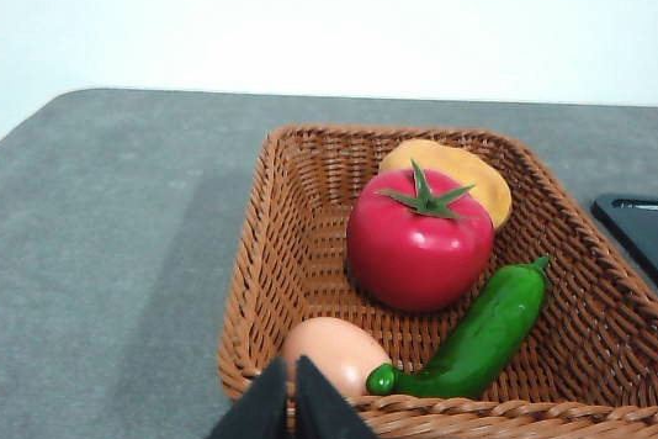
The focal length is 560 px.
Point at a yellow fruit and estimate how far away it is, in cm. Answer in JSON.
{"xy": [461, 164], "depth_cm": 37.7}
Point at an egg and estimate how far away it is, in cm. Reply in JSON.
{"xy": [344, 352], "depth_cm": 24.7}
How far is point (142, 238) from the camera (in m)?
0.418
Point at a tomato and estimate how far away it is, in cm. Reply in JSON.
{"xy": [418, 250], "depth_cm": 29.0}
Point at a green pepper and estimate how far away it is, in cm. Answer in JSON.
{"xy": [472, 355], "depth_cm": 26.9}
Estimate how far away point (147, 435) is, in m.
0.264
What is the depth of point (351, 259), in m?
0.328
